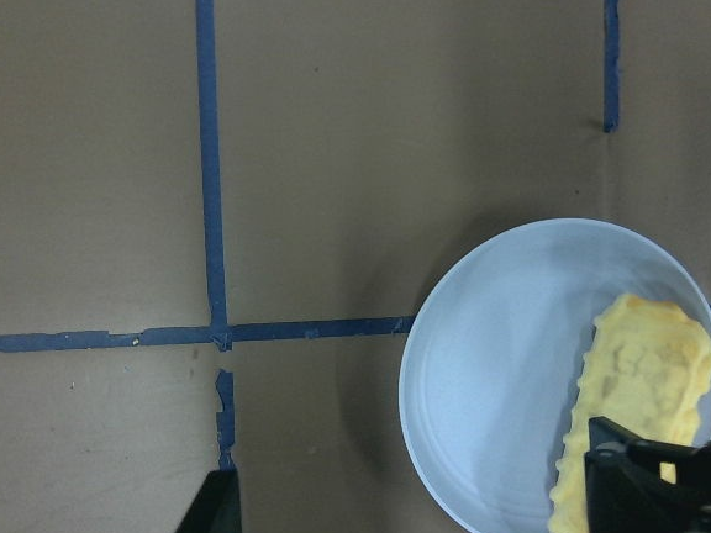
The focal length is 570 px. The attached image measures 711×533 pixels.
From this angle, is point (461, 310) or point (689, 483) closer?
point (689, 483)

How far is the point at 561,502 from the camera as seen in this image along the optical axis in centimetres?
33.3

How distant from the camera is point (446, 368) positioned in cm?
34.5

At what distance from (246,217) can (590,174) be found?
213 mm

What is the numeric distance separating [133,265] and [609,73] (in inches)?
12.15

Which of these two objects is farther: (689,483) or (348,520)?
(348,520)

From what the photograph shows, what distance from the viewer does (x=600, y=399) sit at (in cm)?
32.1

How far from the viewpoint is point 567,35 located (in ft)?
1.142

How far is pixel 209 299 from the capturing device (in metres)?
0.334

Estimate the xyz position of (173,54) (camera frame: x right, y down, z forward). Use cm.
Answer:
(-10.3, -12.0, 32.7)

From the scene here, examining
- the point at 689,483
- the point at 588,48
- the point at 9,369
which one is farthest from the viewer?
the point at 588,48

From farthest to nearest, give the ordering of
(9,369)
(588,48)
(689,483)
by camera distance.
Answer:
(588,48)
(9,369)
(689,483)

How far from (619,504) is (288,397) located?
0.237 m

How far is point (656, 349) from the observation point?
318 mm

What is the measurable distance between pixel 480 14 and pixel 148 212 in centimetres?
22.8

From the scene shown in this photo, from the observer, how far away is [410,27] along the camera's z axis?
339 millimetres

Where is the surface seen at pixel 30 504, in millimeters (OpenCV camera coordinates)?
(-187, 136, 328)

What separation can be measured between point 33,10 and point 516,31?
0.906 ft

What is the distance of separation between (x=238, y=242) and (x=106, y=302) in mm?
82

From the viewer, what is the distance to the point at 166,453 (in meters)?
0.335

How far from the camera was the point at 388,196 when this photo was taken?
342 millimetres

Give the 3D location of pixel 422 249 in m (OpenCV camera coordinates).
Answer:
(0.041, -0.010, 0.345)
